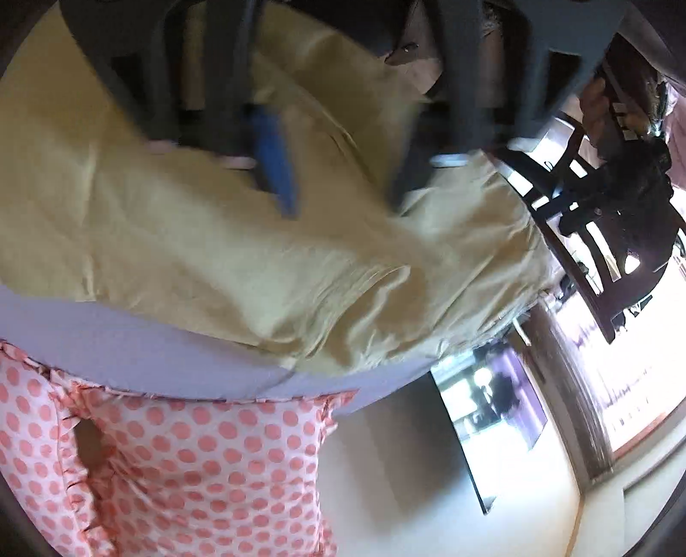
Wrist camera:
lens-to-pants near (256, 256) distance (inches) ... 6
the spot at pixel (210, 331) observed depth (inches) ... 7
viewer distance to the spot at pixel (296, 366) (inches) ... 11
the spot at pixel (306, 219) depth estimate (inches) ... 6
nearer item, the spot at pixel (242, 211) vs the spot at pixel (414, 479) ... spot at pixel (242, 211)
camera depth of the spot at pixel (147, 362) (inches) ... 8
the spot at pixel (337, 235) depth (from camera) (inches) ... 6
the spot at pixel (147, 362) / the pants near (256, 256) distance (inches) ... 8
